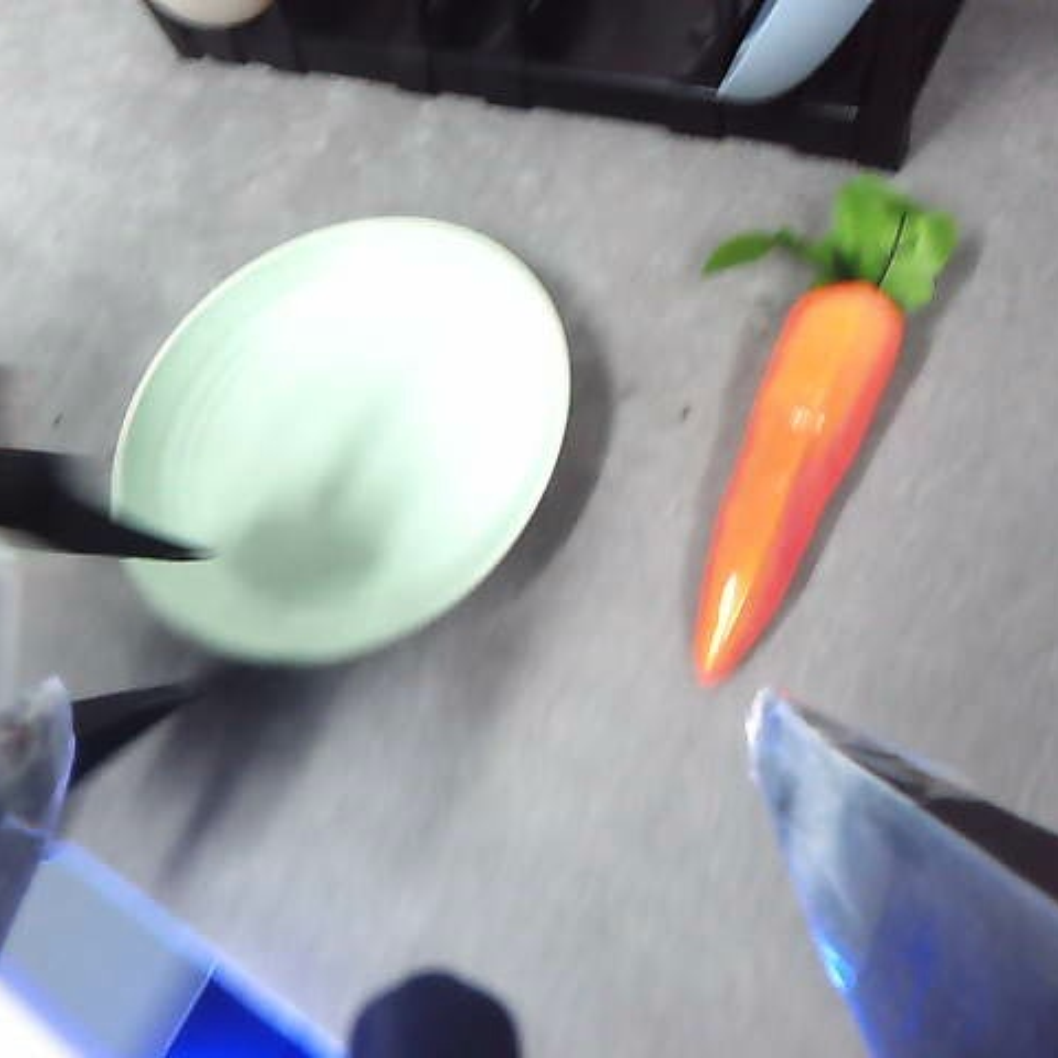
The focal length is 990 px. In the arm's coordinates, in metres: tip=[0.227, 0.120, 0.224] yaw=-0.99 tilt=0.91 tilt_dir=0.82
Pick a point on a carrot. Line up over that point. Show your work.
Carrot: pixel (882, 254)
Where the gripper would land: (608, 927)
Offset right in the image ≈ 0.119 m
Offset up in the image ≈ 0.212 m
Image right, in the arm's axes = (cos(yaw), sin(yaw)) = (cos(-0.99), sin(-0.99)) = (0.549, -0.836)
Image up, in the arm's axes = (-sin(yaw), cos(yaw)) = (0.836, 0.549)
Move = offset right × image right + offset up × image up = 0.119 × (0.549, -0.836) + 0.212 × (0.836, 0.549) = (0.243, 0.017) m
New position = tip + move = (0.227, 0.120) + (0.243, 0.017) = (0.470, 0.137) m
Length of the move = √(0.243² + 0.017²) = 0.244 m
Lined up to begin with (within 0.02 m)? 0.244 ≥ 0.02, so no
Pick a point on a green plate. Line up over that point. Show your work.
Green plate: pixel (349, 419)
Where the gripper would land: (608, 927)
Offset right in the image ≈ -0.092 m
Offset up in the image ≈ 0.205 m
Image right, in the arm's axes = (cos(yaw), sin(yaw)) = (cos(-0.99), sin(-0.99)) = (0.549, -0.836)
Image up, in the arm's axes = (-sin(yaw), cos(yaw)) = (0.836, 0.549)
Move = offset right × image right + offset up × image up = -0.092 × (0.549, -0.836) + 0.205 × (0.836, 0.549) = (0.121, 0.189) m
New position = tip + move = (0.227, 0.120) + (0.121, 0.189) = (0.348, 0.309) m
Length of the move = √(0.121² + 0.189²) = 0.224 m
Lined up to begin with (within 0.02 m)? 0.224 ≥ 0.02, so no
